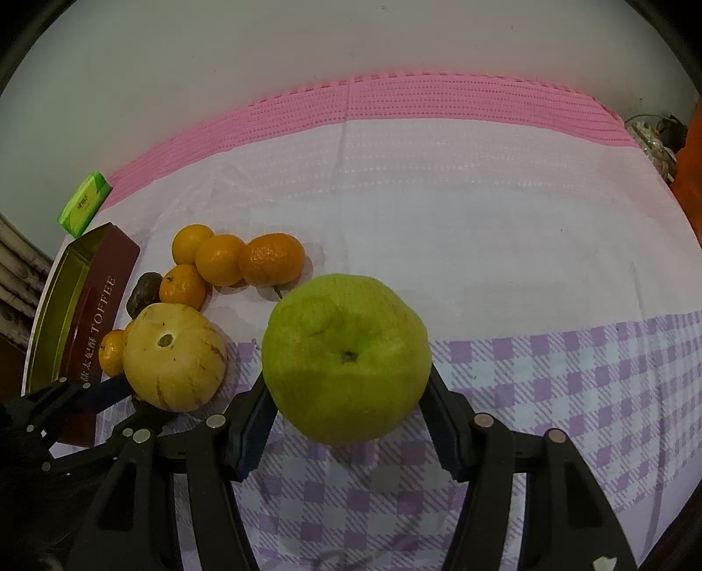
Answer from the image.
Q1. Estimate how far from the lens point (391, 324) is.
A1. ~7.7 centimeters

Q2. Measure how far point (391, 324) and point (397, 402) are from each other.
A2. ~2.3 centimeters

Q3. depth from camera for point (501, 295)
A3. ~14.4 centimeters

